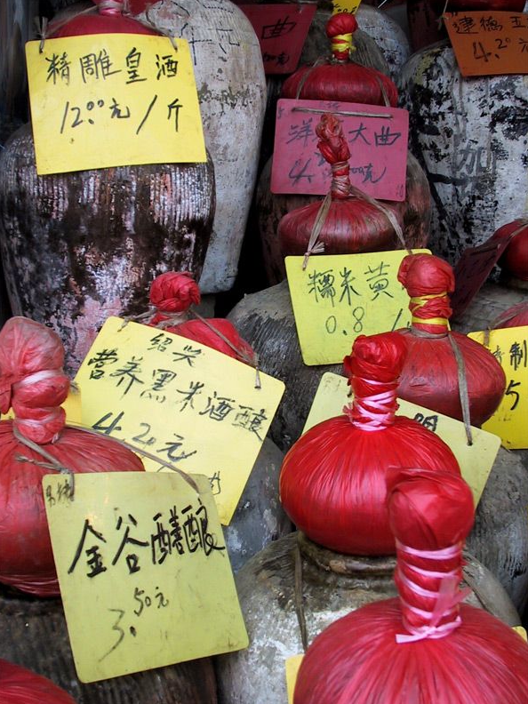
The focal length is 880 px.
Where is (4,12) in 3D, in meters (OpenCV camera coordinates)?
(-0.47, -0.62, 1.60)

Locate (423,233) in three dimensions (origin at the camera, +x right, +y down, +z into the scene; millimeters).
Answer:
(357, -265, 1965)

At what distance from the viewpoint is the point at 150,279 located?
59.0 inches

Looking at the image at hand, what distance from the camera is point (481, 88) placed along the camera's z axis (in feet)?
6.79

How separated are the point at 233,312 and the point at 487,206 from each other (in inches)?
31.6

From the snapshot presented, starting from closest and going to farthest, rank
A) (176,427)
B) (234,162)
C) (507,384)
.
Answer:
(176,427), (507,384), (234,162)

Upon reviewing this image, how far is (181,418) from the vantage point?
44.3 inches

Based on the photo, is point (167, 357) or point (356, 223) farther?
point (356, 223)

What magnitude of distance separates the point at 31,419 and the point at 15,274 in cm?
70

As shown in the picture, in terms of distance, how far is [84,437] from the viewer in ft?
3.00

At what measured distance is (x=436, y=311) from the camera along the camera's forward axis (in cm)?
124

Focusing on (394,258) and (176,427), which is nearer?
(176,427)

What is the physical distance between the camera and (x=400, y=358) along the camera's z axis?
92 centimetres

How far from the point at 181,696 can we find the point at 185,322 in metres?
0.55

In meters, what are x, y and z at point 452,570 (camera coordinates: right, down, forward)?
(0.13, 0.16, 0.63)

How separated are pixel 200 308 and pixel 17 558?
1.16 meters

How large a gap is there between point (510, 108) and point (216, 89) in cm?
76

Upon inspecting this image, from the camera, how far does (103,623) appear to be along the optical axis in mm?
837

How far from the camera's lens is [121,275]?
1.48 metres

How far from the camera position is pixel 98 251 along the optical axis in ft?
4.77

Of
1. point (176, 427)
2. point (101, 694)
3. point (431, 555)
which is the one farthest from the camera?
point (176, 427)

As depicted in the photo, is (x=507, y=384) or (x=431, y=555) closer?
(x=431, y=555)

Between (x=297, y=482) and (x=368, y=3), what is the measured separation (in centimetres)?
200
